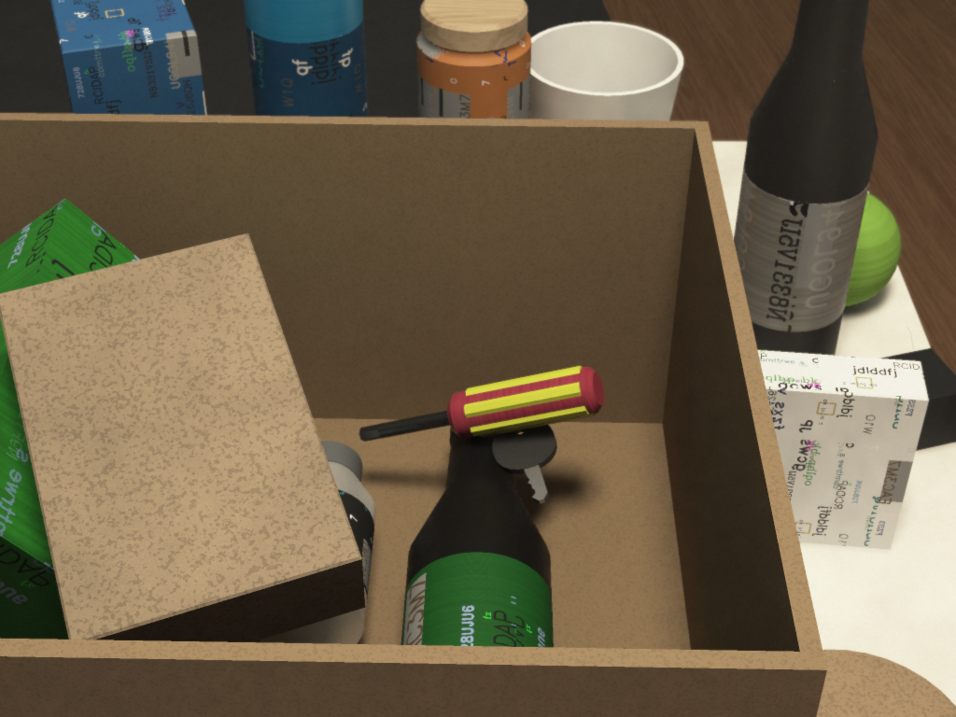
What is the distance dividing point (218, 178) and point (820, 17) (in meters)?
0.274

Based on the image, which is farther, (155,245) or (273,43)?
(273,43)

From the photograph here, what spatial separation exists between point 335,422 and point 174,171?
156 mm

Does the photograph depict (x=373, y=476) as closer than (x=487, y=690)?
No

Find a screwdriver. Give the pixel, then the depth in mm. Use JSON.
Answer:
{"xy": [508, 406], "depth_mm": 622}

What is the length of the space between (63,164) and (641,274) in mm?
264

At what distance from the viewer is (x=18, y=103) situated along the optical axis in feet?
3.245

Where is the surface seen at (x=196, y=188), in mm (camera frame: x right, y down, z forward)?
(-125, -76, 641)

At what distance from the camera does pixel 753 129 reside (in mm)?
678

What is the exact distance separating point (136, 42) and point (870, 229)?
386 millimetres

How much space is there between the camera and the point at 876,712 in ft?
1.904

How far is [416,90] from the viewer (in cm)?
100.6

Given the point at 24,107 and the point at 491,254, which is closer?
the point at 491,254

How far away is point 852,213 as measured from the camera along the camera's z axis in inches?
26.95

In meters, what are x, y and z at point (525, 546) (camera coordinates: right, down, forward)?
(0.019, 0.076, 0.580)

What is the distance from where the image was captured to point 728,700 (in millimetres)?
396

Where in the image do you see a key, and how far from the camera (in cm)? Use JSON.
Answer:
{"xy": [527, 455], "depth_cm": 62.7}

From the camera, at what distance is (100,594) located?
43.6cm

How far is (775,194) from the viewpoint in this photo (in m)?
0.678
